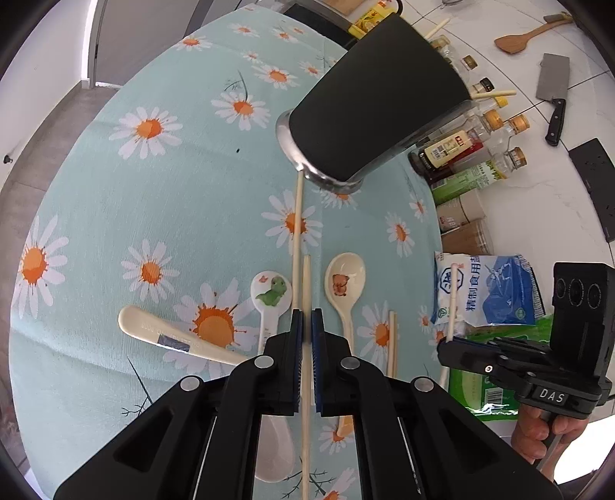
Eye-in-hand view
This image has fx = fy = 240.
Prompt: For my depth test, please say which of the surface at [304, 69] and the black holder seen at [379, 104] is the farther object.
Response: From the camera's viewpoint, the farther of the surface at [304, 69] and the black holder seen at [379, 104] is the surface at [304, 69].

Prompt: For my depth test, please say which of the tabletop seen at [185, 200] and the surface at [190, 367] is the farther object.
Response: From the camera's viewpoint, the farther of the tabletop seen at [185, 200] and the surface at [190, 367] is the tabletop seen at [185, 200].

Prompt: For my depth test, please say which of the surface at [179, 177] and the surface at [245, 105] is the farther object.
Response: From the camera's viewpoint, the farther of the surface at [179, 177] and the surface at [245, 105] is the surface at [245, 105].

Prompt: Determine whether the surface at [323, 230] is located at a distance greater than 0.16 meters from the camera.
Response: Yes.

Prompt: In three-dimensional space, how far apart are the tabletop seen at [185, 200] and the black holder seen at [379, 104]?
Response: From the tabletop seen at [185, 200] to the black holder seen at [379, 104] it is 0.157 meters.

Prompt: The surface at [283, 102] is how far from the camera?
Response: Looking through the camera, the surface at [283, 102] is about 0.236 meters away.

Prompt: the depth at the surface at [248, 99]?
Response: The surface at [248, 99] lies at roughly 0.207 meters from the camera.

